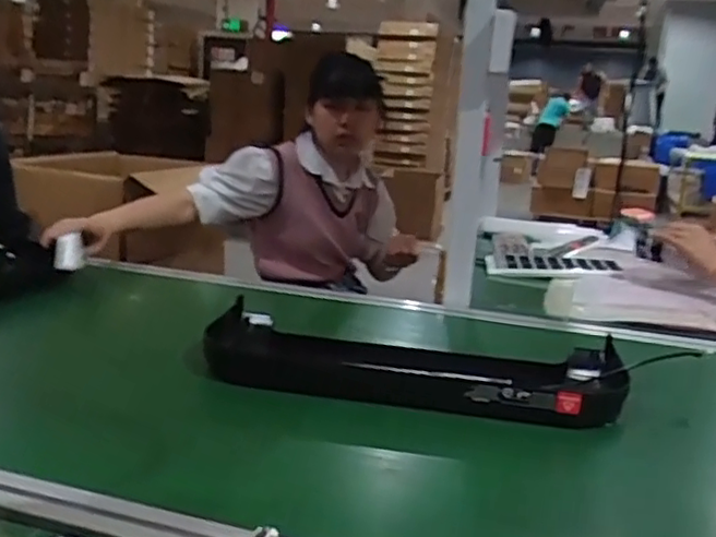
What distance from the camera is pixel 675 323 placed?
1061mm

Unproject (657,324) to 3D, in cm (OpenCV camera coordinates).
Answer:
(46.2, 8.7, 105.3)

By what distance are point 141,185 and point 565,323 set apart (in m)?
1.444

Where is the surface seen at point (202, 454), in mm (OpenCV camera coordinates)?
(-152, 182, 670)

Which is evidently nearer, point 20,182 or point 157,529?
point 157,529

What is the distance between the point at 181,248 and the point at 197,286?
0.754 m

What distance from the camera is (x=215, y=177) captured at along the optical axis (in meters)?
1.469

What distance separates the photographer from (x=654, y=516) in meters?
0.684

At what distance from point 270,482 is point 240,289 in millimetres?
543

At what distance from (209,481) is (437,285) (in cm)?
230.0

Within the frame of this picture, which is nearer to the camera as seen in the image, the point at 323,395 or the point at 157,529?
the point at 157,529

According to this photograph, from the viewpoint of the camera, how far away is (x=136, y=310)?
1111mm

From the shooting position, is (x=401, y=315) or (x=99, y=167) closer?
(x=401, y=315)

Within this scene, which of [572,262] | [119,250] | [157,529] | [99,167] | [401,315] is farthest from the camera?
[99,167]

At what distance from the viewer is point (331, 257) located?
160.6 cm

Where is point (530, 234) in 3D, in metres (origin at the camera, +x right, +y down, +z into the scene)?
(0.431, -0.086, 1.701)

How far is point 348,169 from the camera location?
1.567 m

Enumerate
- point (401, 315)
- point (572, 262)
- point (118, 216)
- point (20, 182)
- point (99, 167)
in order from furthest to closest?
point (99, 167) → point (20, 182) → point (572, 262) → point (118, 216) → point (401, 315)

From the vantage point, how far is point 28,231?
187.7 cm

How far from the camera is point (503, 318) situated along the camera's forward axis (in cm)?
105.7

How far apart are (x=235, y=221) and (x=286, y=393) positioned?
32.73 inches

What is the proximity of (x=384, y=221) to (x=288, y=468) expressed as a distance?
1143 mm

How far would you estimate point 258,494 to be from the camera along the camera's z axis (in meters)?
0.682
